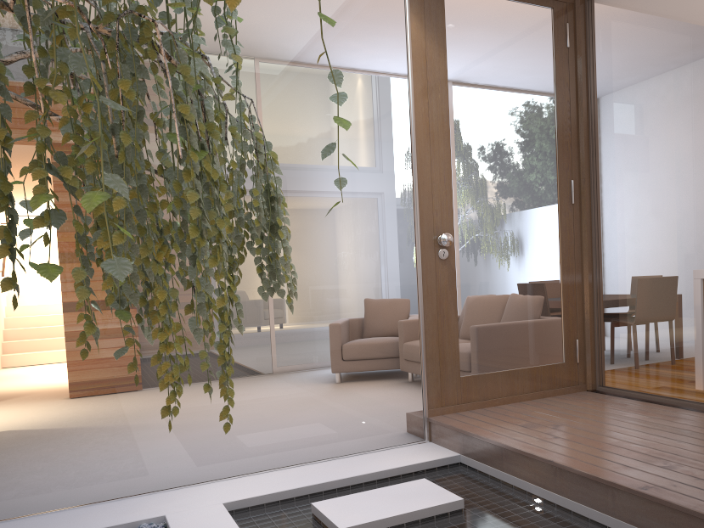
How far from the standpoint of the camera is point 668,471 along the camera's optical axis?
2.39 meters

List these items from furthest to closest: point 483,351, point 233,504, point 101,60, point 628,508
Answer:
1. point 483,351
2. point 233,504
3. point 628,508
4. point 101,60

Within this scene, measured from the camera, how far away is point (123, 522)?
3.16m

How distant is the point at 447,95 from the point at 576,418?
1.91 metres

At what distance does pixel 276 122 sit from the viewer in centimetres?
379

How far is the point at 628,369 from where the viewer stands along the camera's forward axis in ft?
13.0

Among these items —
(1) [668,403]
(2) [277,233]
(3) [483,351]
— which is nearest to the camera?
(2) [277,233]

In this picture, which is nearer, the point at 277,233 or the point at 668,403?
the point at 277,233

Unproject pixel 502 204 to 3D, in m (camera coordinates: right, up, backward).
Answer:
(0.84, 0.36, -4.15)

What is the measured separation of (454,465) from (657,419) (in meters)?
1.05

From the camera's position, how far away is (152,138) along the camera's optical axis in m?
3.63

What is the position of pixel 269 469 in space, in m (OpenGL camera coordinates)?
(-0.37, -1.01, -3.71)

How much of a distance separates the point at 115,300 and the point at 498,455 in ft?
6.85

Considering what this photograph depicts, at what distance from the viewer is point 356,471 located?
11.5ft

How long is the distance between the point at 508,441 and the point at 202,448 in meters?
1.42

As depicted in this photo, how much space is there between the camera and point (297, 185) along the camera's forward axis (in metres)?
3.80

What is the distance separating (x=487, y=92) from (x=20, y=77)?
2.14m

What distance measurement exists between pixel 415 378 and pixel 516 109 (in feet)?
5.45

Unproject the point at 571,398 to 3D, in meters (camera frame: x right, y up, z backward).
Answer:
(1.27, -0.80, -4.06)

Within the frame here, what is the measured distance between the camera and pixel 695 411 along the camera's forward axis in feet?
11.3

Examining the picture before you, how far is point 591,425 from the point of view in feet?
10.8

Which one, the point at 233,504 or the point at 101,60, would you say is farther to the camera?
the point at 233,504

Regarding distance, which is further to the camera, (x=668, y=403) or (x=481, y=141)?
(x=481, y=141)
